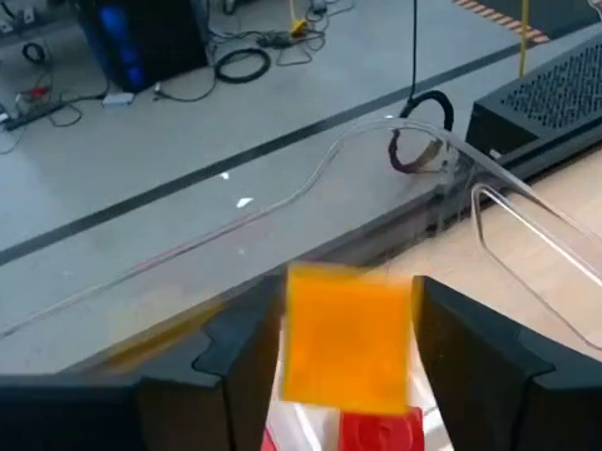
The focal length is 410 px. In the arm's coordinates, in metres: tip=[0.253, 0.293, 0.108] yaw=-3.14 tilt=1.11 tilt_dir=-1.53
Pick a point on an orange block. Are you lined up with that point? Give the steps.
Orange block: pixel (349, 308)
Spot straight below the gripper: (344, 299)
Error right in the image: about 0.001 m
Error up in the image: about -0.008 m
Image right, in the arm's axes = (cos(yaw), sin(yaw)) = (cos(-3.14), sin(-3.14)) = (-1.000, -0.002)
Image up, in the arm's axes = (-sin(yaw), cos(yaw)) = (0.002, -1.000)
Move = error right * image right + error up * image up = 0.001 * (-1.000, -0.002) + (-0.008) * (0.002, -1.000) = (-0.001, 0.008) m
New position = tip + move = (0.253, 0.293) + (-0.001, 0.008) = (0.252, 0.301) m
Distance to move = sqrt((-0.001)^2 + 0.008^2) = 0.008 m
Lined up (within 0.02 m)? 0.008 < 0.02, so yes
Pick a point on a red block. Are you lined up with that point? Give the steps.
Red block: pixel (371, 432)
Spot straight below the gripper: (344, 299)
Error right in the image: about 0.009 m
Error up in the image: about -0.017 m
Image right, in the arm's axes = (cos(yaw), sin(yaw)) = (cos(-3.14), sin(-3.14)) = (-1.000, -0.002)
Image up, in the arm's axes = (-sin(yaw), cos(yaw)) = (0.002, -1.000)
Move = error right * image right + error up * image up = 0.009 * (-1.000, -0.002) + (-0.017) * (0.002, -1.000) = (-0.009, 0.017) m
New position = tip + move = (0.253, 0.293) + (-0.009, 0.017) = (0.244, 0.310) m
Distance to move = sqrt((-0.009)^2 + 0.017^2) = 0.019 m
Lined up (within 0.02 m)? 0.019 < 0.02, so yes
